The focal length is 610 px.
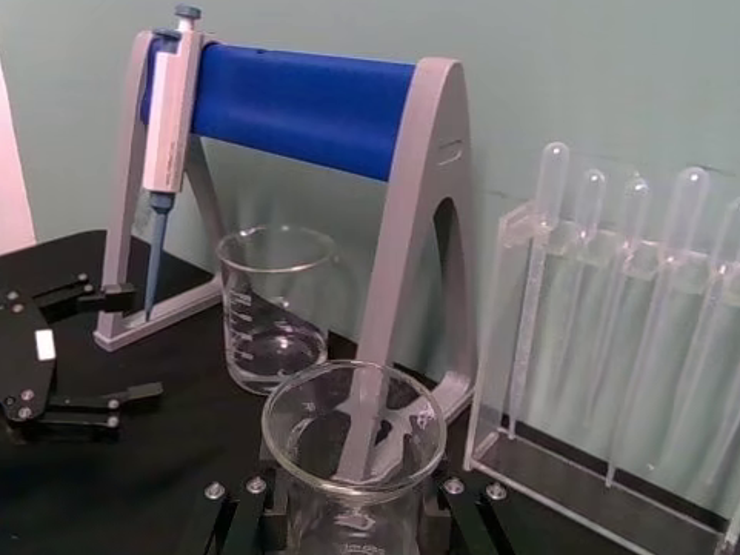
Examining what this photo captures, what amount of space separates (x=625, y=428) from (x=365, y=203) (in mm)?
254

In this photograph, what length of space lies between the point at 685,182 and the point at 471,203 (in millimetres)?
127

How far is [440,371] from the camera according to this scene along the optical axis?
519 mm

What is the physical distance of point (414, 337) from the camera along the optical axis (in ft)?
1.719

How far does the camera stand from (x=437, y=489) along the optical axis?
0.479 feet

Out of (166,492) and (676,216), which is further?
(166,492)

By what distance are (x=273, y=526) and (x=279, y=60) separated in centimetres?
32.8

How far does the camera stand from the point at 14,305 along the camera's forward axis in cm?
32.1

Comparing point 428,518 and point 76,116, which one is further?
point 76,116

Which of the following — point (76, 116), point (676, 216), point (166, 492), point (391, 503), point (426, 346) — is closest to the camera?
point (391, 503)

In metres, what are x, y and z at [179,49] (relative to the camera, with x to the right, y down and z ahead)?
(-0.136, -0.163, 0.414)

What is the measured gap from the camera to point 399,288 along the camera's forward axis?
1.146 feet

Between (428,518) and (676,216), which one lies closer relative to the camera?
(428,518)

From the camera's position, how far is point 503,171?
0.423 metres

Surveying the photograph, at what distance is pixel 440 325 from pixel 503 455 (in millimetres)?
114

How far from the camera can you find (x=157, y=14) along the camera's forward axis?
59.2 cm

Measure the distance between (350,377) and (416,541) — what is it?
43mm

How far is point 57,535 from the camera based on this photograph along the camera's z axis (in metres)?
0.354

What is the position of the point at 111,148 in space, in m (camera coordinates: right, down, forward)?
(-0.326, -0.163, 0.734)

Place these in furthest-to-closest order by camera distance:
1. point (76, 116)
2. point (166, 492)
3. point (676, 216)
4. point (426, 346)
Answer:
point (76, 116), point (426, 346), point (166, 492), point (676, 216)

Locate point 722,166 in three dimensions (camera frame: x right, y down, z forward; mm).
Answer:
(191, -61, 341)

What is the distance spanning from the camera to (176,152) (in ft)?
1.427

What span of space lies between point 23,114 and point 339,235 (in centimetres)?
62.5
